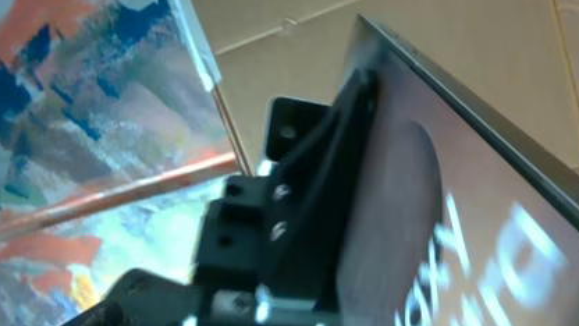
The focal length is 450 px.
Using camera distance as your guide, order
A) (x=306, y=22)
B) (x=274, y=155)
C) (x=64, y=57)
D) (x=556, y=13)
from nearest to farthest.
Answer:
(x=274, y=155) → (x=556, y=13) → (x=306, y=22) → (x=64, y=57)

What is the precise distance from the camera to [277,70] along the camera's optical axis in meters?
0.83

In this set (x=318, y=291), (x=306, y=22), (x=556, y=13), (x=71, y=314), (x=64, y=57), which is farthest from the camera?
(x=71, y=314)

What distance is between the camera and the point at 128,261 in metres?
1.05

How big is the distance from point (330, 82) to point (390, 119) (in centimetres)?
68.8

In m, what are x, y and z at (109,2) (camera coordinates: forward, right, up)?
(0.894, -0.340, 0.307)

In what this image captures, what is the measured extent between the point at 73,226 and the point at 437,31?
87.8cm

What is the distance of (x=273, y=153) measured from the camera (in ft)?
0.78

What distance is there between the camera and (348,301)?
15.3 cm

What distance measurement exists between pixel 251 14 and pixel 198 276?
705 millimetres

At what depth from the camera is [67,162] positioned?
3.361 ft

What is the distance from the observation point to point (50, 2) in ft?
3.06

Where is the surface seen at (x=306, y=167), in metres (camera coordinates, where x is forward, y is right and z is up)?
(0.175, 0.007, -0.002)

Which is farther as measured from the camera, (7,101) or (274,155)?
(7,101)

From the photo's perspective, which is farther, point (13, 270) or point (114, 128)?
point (13, 270)

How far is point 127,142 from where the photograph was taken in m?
0.97

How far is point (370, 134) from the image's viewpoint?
145mm

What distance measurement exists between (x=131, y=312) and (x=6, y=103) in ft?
3.19

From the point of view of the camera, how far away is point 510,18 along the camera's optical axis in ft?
2.24

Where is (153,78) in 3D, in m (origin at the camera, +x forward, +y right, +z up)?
(0.912, -0.261, 0.165)

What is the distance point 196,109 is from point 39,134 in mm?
378

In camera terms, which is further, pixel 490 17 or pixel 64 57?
pixel 64 57

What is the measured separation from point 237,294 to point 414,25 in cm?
66.3
